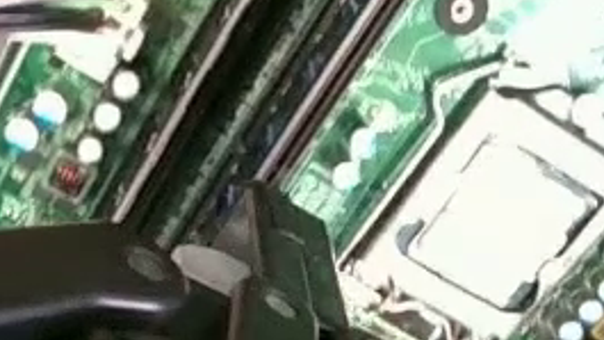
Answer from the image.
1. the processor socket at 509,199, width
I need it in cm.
The processor socket at 509,199: about 5.5 centimetres.
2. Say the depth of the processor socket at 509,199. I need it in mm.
Somewhere near 216 millimetres.
